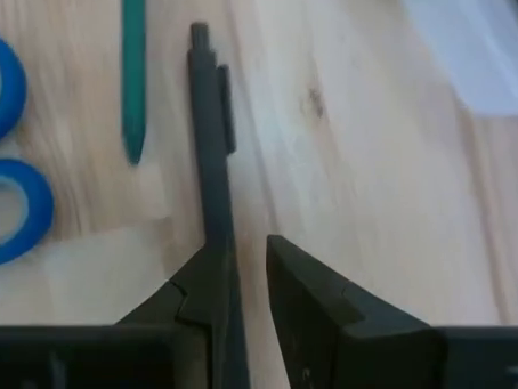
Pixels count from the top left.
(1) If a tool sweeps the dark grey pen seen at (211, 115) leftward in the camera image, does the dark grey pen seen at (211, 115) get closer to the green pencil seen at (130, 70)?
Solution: Yes.
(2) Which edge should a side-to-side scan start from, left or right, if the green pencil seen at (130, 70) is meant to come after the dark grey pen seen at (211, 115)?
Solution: Right.
